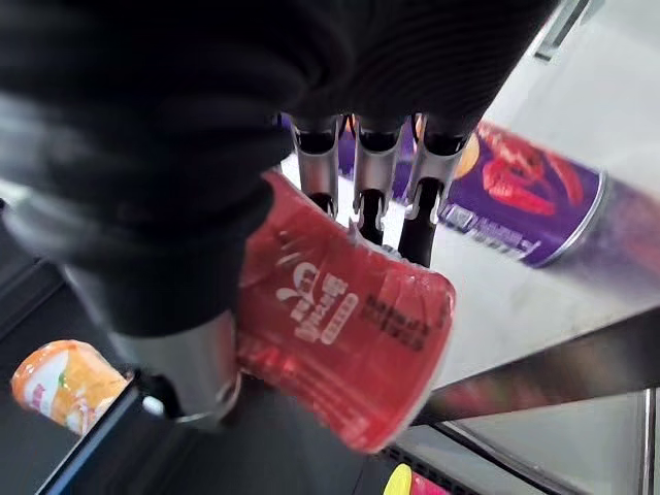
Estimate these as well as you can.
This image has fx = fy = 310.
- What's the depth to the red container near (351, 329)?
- Depth: 8.6 centimeters.
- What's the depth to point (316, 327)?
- Depth: 8.6 centimeters.
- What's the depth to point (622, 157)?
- Depth: 22.9 centimeters.
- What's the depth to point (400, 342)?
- Depth: 8.6 centimeters.
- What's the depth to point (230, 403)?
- Depth: 7.9 centimeters.
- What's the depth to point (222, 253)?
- Depth: 5.8 centimeters.
